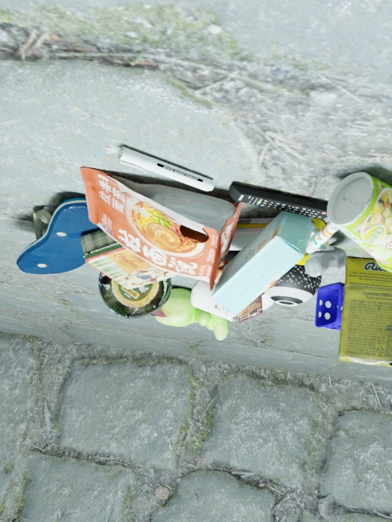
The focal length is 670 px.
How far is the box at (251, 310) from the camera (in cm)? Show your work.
Edge pixels: (191, 288), (272, 304)
True size: about 17.1 cm
Apparent size = sqrt((272 - 191)^2 + (304 - 288)^2) = 83 px
Depth = focal length * true size / apparent size = 670 * 17.1 / 83 = 138.0 cm
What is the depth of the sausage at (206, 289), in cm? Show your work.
Edge pixels: (192, 286), (269, 285)
True size: about 15.0 cm
Apparent size = sqrt((269 - 192)^2 + (286 - 285)^2) = 77 px
Depth = focal length * true size / apparent size = 670 * 15.0 / 77 = 130.5 cm
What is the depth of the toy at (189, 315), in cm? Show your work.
Edge pixels: (171, 290), (227, 336)
True size: about 17.2 cm
Apparent size = sqrt((227 - 171)^2 + (336 - 290)^2) = 72 px
Depth = focal length * true size / apparent size = 670 * 17.2 / 72 = 160.1 cm
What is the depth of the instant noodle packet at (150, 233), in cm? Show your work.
Edge pixels: (80, 169), (239, 217)
True size: about 23.9 cm
Apparent size = sqrt((239 - 80)^2 + (217 - 169)^2) = 166 px
Depth = focal length * true size / apparent size = 670 * 23.9 / 166 = 96.5 cm
